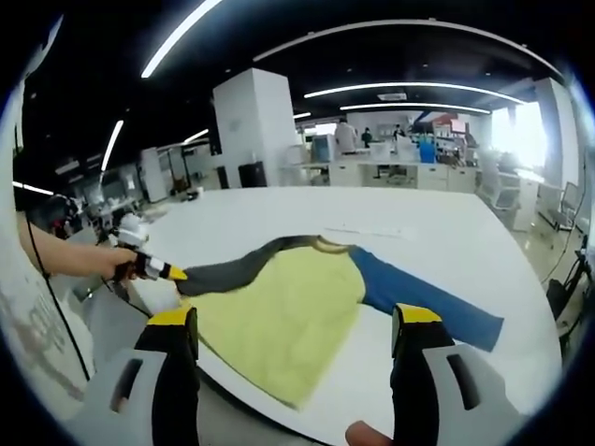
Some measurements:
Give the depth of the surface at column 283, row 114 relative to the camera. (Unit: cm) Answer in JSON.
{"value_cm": 325.6}
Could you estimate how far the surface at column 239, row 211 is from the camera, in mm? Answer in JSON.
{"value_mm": 1057}
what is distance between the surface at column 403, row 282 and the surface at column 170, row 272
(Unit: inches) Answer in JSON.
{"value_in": 20.2}
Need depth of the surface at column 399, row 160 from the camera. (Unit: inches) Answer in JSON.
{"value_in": 85.4}
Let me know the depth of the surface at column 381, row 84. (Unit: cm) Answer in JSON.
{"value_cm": 385.6}
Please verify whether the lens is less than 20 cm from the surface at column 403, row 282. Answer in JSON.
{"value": false}
